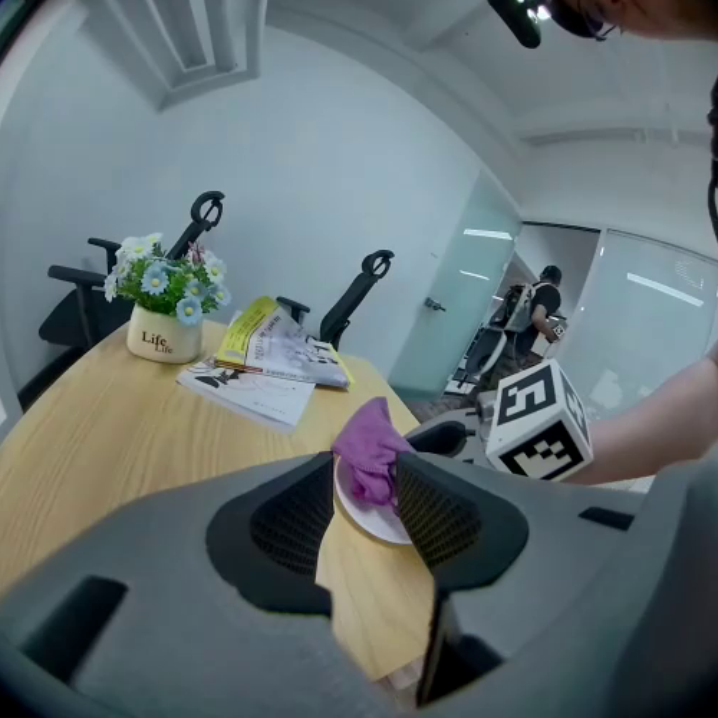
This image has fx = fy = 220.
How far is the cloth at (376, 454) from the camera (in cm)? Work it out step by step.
Real size ≈ 7.0 cm
Edges: (349, 470), (405, 439)
Apparent size = √((405 - 349)² + (470 - 439)²) = 64 px
Distance = focal length × real size / apparent size = 220 × 7.0 / 64 = 24.1 cm
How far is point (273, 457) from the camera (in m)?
0.231
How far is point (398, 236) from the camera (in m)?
1.561
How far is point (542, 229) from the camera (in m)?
1.854
